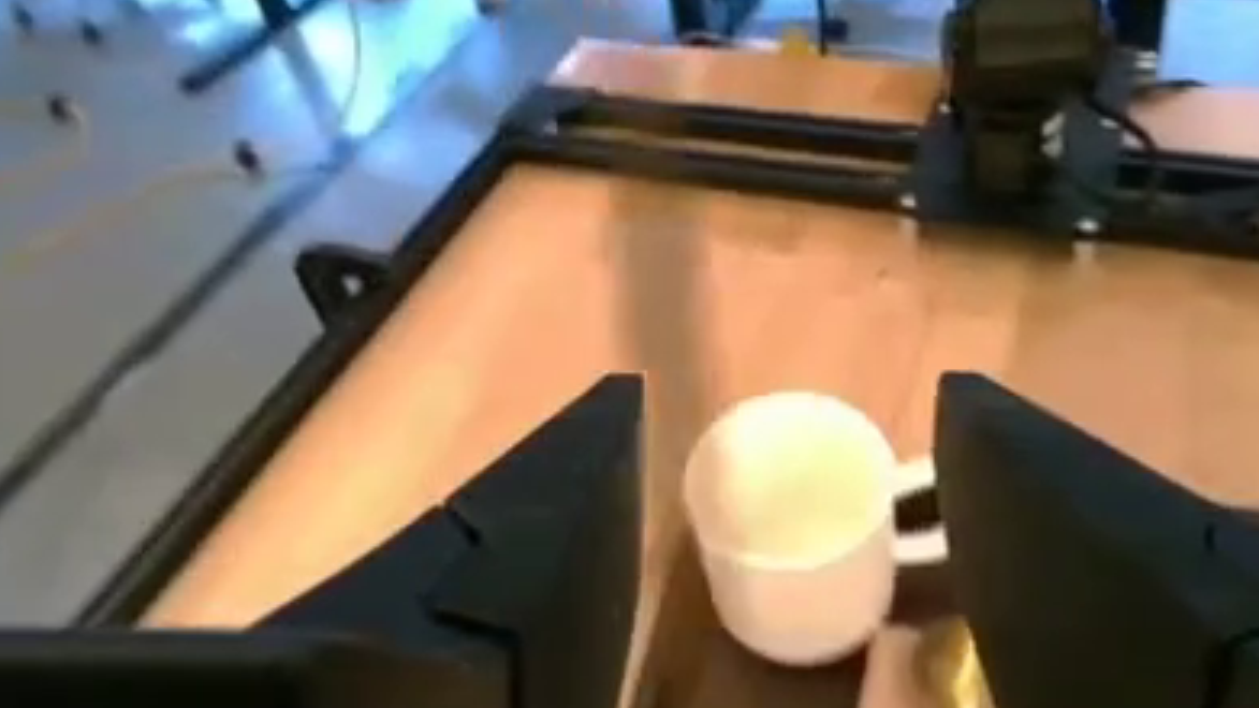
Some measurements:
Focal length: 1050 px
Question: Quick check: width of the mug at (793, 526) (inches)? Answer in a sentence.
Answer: To grasp the mug at (793, 526), the gripper must open about 3.2 in.

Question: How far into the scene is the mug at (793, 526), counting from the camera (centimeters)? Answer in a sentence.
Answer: The mug at (793, 526) has a depth from the camera of 45.5 cm.

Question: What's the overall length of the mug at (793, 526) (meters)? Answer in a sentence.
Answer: Measured along its longest side, the mug at (793, 526) is about 0.116 m.

